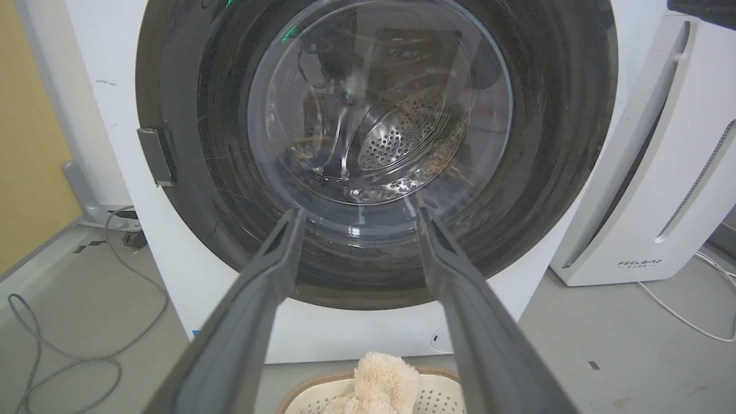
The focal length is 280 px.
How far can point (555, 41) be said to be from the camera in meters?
0.262

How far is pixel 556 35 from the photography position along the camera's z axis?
0.259 meters

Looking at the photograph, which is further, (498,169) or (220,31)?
(498,169)

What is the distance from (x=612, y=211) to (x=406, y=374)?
2.096 feet

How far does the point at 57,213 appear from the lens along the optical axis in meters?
0.754

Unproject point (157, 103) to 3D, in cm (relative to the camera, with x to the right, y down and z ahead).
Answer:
(-19.8, -9.3, 26.4)

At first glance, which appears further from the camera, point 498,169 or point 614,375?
point 614,375

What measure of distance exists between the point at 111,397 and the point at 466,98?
0.793 metres

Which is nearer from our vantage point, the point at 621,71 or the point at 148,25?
the point at 148,25

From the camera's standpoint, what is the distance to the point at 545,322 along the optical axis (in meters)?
0.681

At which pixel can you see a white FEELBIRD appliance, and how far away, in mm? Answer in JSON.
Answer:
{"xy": [661, 201], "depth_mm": 607}

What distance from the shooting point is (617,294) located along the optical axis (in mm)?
762

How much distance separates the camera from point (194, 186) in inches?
12.19

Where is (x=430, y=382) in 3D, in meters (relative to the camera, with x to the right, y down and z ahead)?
(0.104, 0.280, 0.425)

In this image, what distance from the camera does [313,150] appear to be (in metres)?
0.371

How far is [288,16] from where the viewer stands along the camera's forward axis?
0.273 m

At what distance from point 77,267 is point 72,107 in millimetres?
452

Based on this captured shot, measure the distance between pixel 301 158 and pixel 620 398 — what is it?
0.770 metres
